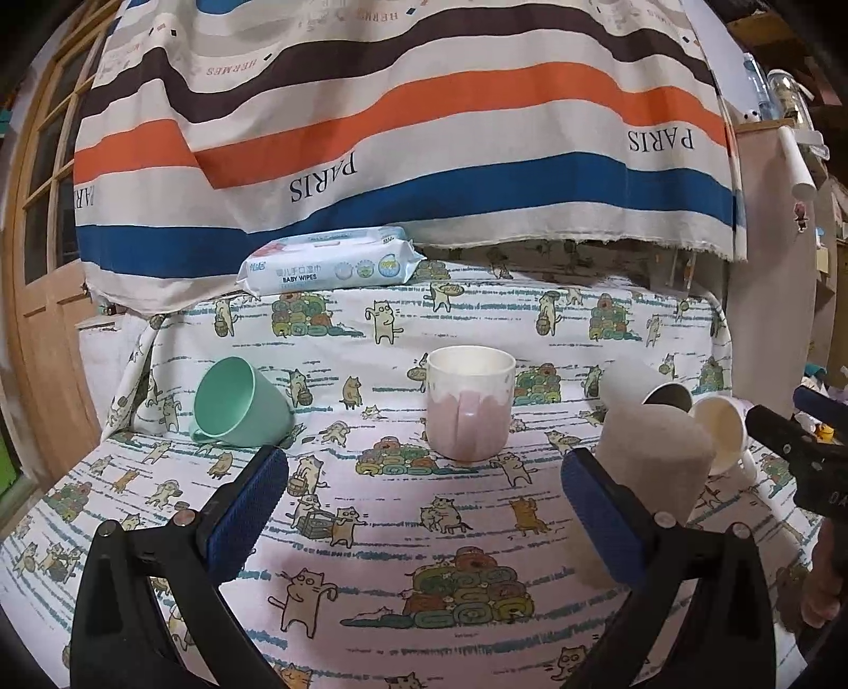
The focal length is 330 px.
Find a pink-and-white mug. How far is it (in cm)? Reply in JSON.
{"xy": [471, 406], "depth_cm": 26.2}
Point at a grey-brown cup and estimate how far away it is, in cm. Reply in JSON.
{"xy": [648, 467], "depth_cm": 12.1}
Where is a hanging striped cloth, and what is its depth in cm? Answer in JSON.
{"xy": [403, 133], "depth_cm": 34.6}
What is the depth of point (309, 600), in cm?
14.4
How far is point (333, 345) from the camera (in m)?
0.360
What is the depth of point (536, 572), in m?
0.164
